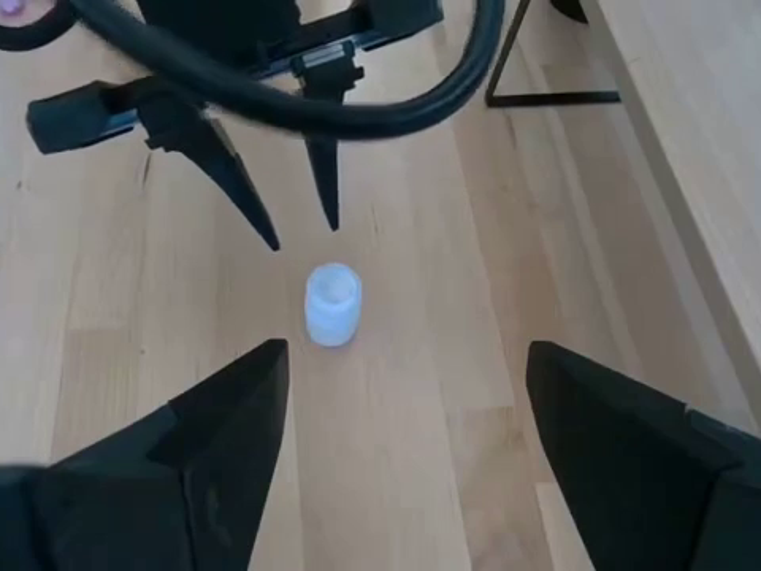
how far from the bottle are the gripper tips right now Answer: 0.177 metres
